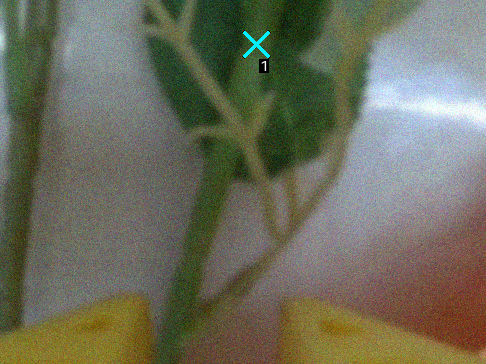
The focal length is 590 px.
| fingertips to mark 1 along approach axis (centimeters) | 1.7 |
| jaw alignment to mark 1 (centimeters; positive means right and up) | [0.6, 4.1] |
